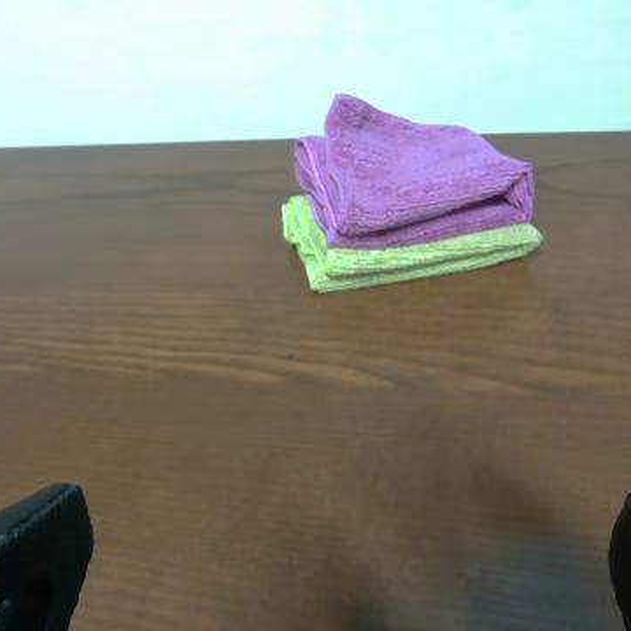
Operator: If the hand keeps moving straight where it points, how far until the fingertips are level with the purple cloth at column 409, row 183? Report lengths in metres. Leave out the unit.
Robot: 0.294
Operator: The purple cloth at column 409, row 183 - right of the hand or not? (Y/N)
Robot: Y
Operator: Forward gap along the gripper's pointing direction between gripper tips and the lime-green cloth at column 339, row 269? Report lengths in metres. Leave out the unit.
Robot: 0.271
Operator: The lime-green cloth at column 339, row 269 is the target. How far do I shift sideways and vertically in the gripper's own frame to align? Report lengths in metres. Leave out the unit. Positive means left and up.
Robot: (0.004, -0.061)
